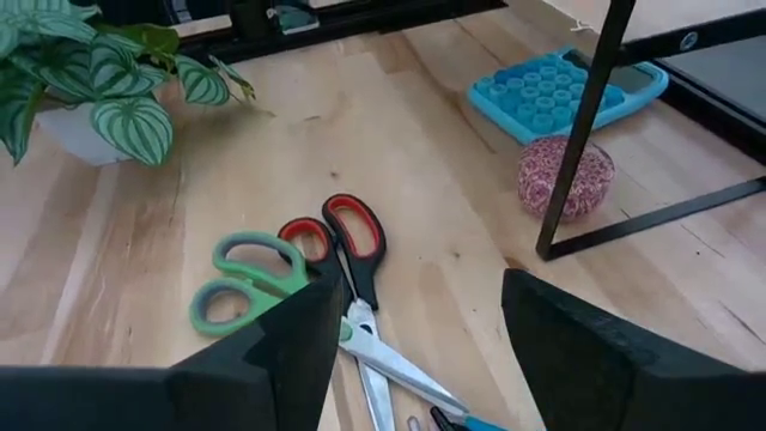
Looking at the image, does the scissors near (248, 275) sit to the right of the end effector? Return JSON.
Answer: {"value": false}
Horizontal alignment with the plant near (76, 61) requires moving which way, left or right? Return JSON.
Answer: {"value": "left"}
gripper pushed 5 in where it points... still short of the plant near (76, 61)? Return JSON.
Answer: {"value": true}
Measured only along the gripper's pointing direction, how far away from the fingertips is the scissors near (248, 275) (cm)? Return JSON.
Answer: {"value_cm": 13.5}
